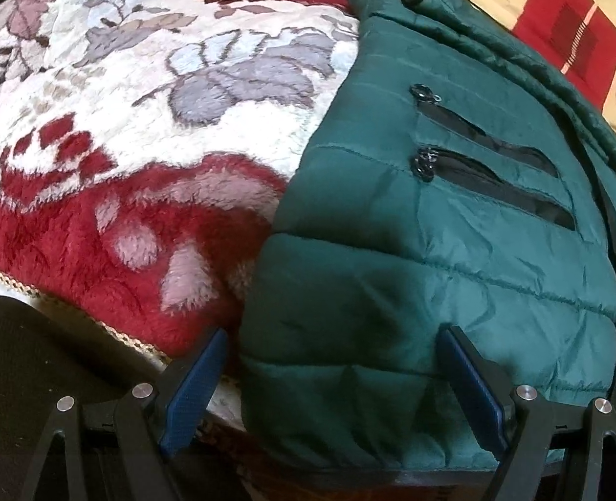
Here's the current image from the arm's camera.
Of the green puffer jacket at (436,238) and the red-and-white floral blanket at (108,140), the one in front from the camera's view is the green puffer jacket.
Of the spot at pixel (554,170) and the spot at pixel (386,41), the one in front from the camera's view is the spot at pixel (554,170).
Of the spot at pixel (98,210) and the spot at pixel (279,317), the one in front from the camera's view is the spot at pixel (279,317).
